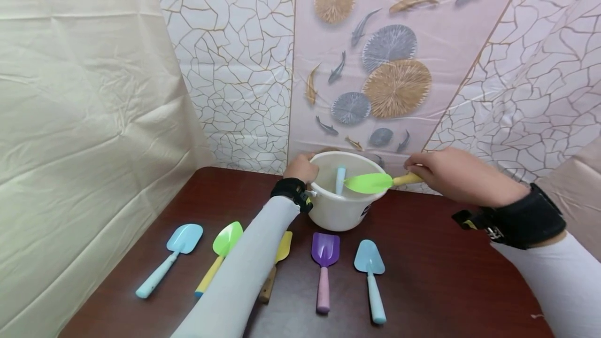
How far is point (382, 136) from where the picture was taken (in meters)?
0.64

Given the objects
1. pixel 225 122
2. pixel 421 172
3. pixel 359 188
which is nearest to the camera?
pixel 421 172

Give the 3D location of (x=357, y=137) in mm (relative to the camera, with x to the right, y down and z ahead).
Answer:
(176, -99, 645)

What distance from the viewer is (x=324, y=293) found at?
0.48 metres

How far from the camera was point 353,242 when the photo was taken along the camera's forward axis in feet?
1.97

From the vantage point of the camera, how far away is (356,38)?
47.7cm

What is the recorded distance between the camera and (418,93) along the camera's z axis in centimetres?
53.6

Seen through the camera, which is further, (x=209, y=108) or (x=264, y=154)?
(x=264, y=154)

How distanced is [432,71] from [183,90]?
61.5 centimetres

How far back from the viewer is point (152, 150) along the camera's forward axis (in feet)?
1.81

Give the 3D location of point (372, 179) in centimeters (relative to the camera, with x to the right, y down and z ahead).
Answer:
(16.5, 2.7, 48.3)

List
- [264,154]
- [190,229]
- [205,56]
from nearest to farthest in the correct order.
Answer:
1. [205,56]
2. [190,229]
3. [264,154]

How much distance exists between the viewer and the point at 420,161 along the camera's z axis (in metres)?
0.35

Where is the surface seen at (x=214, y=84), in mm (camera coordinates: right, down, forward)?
(-207, -237, 575)

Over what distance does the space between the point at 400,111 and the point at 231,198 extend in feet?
1.84

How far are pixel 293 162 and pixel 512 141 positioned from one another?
0.57 meters

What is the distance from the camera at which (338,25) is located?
0.47 m

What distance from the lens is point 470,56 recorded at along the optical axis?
468 mm

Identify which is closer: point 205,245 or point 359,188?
point 359,188

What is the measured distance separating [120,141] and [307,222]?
48.0 cm

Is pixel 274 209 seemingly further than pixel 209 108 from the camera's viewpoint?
No

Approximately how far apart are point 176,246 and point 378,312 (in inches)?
18.96

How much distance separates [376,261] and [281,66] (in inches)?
22.90
